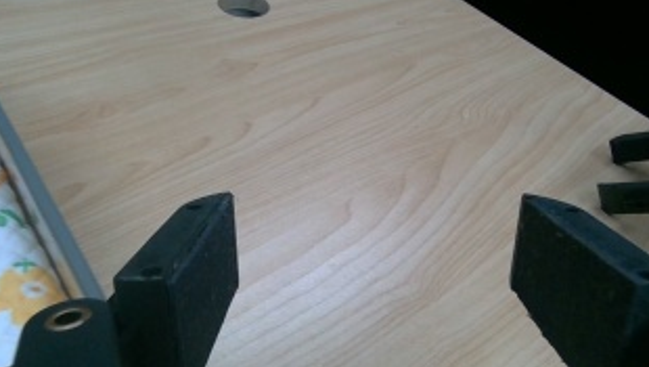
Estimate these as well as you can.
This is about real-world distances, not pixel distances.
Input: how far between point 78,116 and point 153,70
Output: about 7.2 cm
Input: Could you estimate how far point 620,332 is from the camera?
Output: about 6.7 cm
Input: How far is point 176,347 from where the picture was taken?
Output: about 6.9 cm
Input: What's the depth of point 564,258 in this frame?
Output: about 8.1 cm
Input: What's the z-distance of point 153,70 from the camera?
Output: about 35.8 cm
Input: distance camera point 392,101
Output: about 38.1 cm
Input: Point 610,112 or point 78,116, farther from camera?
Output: point 610,112
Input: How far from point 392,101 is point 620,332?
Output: about 32.7 cm
